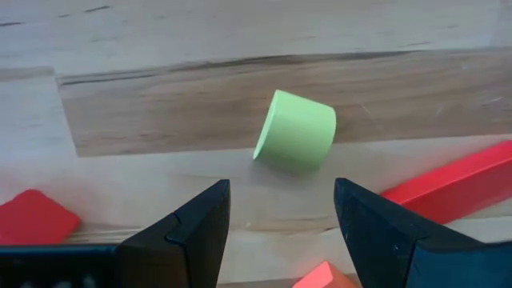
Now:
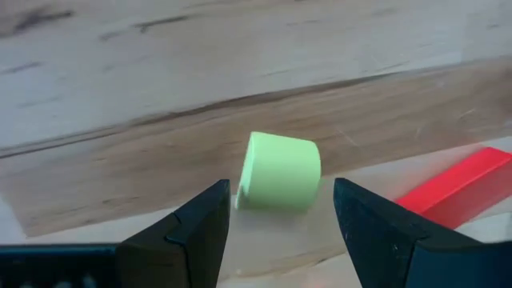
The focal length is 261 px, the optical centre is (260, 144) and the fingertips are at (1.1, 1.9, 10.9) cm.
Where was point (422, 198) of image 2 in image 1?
[427, 182]
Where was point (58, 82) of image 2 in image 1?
[121, 24]
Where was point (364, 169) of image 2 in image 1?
[378, 143]
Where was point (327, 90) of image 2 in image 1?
[350, 59]
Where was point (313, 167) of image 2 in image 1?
[327, 133]
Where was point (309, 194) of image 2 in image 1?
[320, 158]
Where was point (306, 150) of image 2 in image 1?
[323, 115]
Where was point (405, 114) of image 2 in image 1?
[425, 93]
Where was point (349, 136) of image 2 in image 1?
[367, 107]
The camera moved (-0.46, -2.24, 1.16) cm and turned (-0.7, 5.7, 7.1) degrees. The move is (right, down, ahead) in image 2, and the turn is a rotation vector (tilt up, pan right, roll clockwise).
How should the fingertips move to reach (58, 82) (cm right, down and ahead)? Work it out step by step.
Same point in image 1: (121, 24)
Lens distortion: small
Corrected for the turn = (121, 24) rotated by (0.7, -5.7, -7.1) degrees = (69, 33)
Parallax in y = 33 - 82 = -49 px
Pixels from centre = 33 - 144 = -111 px
Depth = (focal length × move down - pixels from centre × move ahead) / parallax = (261 × (-2.24) - (-111) × 1.16) / (-49) = (-584.64 - (-128.76)) / (-49) = -455.88 / (-49) = 9.3 cm
Right of the camera = (x - centre x) × depth / focal length = (58 - 260) × 9.3 / 261 = -7.2 cm
Down from the camera = (y - centre y) × depth / focal length = (82 - 144) × 9.3 / 261 = -2.2 cm
From the fingertips = (right, down, depth) - fingertips = (-7.2, -2.2, 9.3) - (1.1, 1.9, 10.9) = (-8.3, -4.1, -1.6) cm
Between the fingers? no
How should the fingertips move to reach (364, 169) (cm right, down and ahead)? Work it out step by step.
Same point in image 1: (378, 143)
Lens distortion: small
Corrected for the turn = (378, 143) rotated by (0.7, -5.7, -7.1) degrees = (347, 127)
Parallax in y = 127 - 169 = -42 px
Pixels from centre = 127 - 144 = -17 px
Depth = (focal length × move down - pixels from centre × move ahead) / parallax = (261 × (-2.24) - (-17) × 1.16) / (-42) = (-584.64 - (-19.72)) / (-42) = -564.92 / (-42) = 13.5 cm
Right of the camera = (x - centre x) × depth / focal length = (364 - 260) × 13.5 / 261 = 5.4 cm
Down from the camera = (y - centre y) × depth / focal length = (169 - 144) × 13.5 / 261 = 1.3 cm
From the fingertips = (right, down, depth) - fingertips = (5.4, 1.3, 13.5) - (1.1, 1.9, 10.9) = (4.3, -0.6, 2.6) cm
Between the fingers? no
